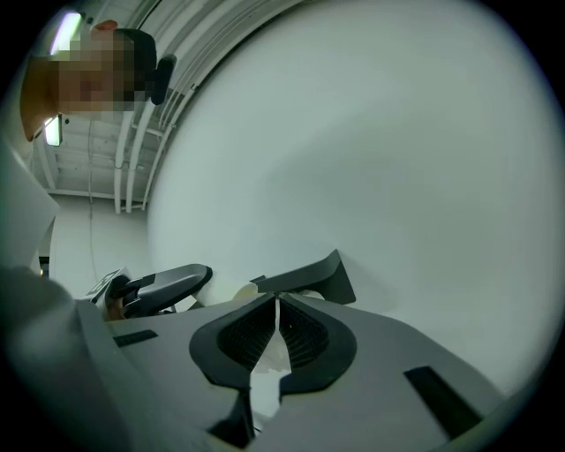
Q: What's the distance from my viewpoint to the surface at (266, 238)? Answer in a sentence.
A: The camera is separated from the surface at (266, 238) by 27.9 cm.
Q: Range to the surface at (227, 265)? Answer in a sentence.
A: The surface at (227, 265) lies at roughly 34.8 cm from the camera.
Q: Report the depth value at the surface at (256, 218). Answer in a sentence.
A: From where the picture was taken, the surface at (256, 218) is about 29.4 cm away.
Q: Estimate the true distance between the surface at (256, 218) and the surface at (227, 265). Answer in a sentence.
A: The straight-line distance between the surface at (256, 218) and the surface at (227, 265) is 16.7 cm.
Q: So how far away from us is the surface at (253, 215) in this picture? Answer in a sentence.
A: Measured from the camera, the surface at (253, 215) is 29.9 cm away.
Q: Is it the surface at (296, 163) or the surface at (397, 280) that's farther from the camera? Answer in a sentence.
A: Out of the surface at (296, 163) and the surface at (397, 280), the one further from the camera is the surface at (296, 163).
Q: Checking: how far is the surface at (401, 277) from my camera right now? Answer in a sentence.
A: The surface at (401, 277) lies at roughly 15.5 cm from the camera.
